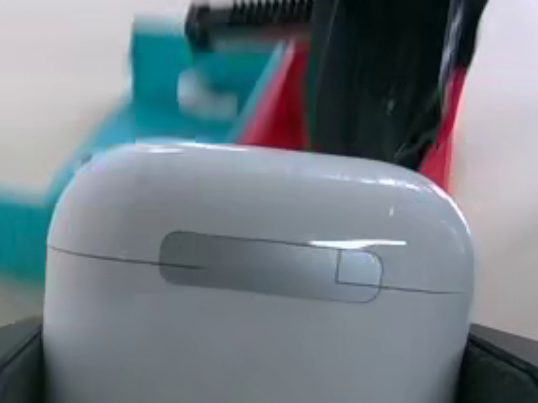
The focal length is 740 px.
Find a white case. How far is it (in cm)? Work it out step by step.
Position in the image: (256, 307)
Edges: (45, 300), (462, 350)
Size in pixels = sqrt((462 - 45)^2 + (350 - 300)^2) = 420 px
Physical size ≈ 5.2 cm
Distance from the camera = focal length * physical size / size in pixels = 740 * 5.2 / 420 = 9.2 cm
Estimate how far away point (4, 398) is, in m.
0.079
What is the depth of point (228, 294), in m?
0.088
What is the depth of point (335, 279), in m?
0.087
